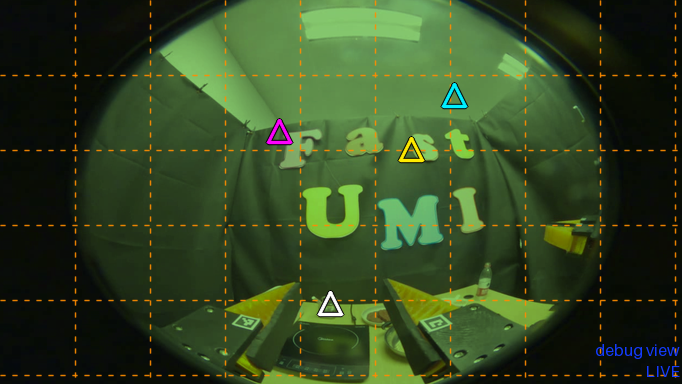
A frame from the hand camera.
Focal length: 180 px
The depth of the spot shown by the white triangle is 0.68 metres.
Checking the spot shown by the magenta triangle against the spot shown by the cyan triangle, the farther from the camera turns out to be the spot shown by the cyan triangle.
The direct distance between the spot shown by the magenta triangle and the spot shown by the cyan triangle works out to 2.52 metres.
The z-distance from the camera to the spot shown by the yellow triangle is 1.09 metres.
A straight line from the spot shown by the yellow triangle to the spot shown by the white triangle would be 1.16 metres long.
